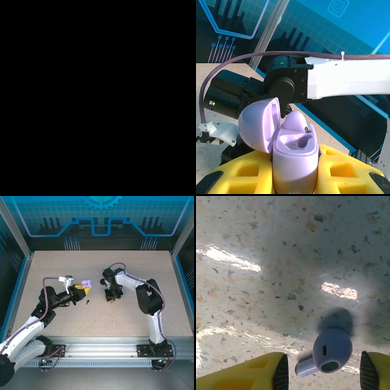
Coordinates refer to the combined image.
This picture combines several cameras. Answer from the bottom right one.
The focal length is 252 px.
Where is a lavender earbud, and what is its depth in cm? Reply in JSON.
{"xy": [331, 349], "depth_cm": 8.8}
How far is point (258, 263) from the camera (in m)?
0.09
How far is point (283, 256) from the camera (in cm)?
8.4
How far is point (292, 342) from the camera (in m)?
0.10
